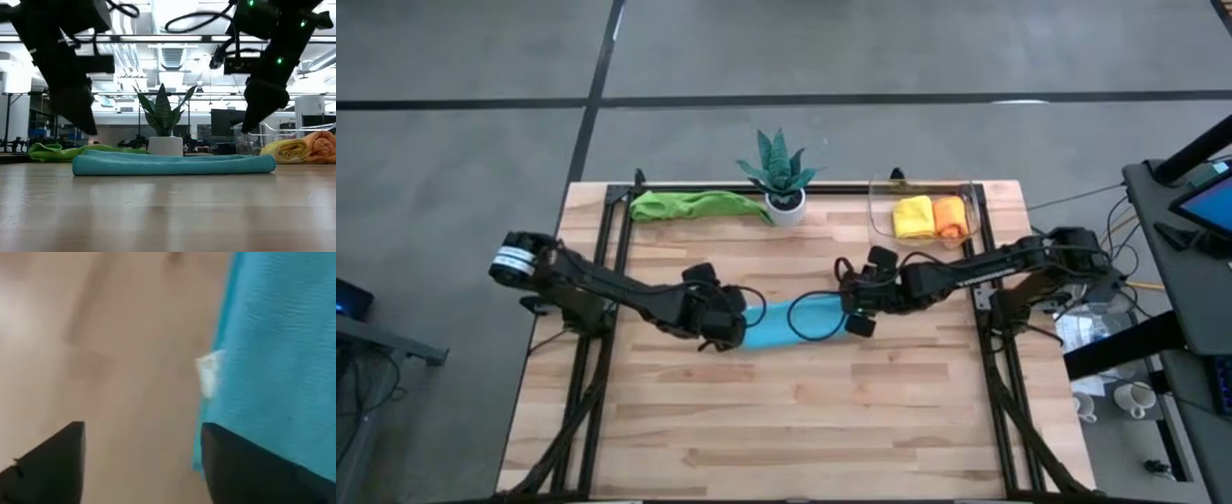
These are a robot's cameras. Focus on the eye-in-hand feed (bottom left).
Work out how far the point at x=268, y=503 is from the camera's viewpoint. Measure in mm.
69 mm
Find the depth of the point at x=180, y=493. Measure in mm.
167 mm
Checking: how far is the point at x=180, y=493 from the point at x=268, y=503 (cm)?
10.4 cm
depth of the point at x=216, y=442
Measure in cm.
9.1 cm
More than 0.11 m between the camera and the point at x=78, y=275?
Yes
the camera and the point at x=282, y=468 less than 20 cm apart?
Yes
